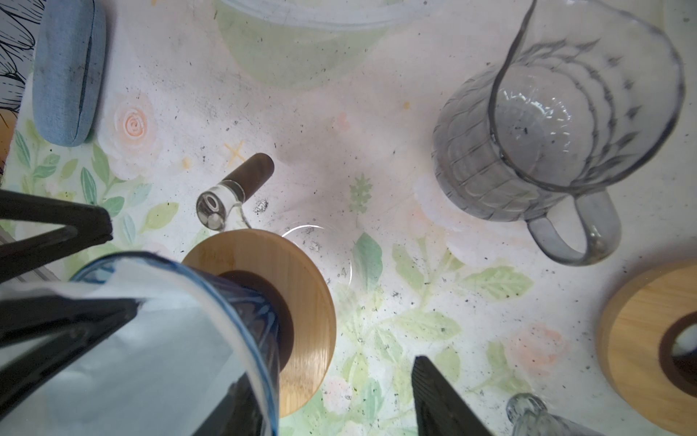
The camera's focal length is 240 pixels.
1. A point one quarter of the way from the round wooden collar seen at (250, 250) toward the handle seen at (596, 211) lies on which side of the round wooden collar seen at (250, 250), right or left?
right
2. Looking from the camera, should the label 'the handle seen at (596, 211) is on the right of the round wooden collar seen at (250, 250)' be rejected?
no
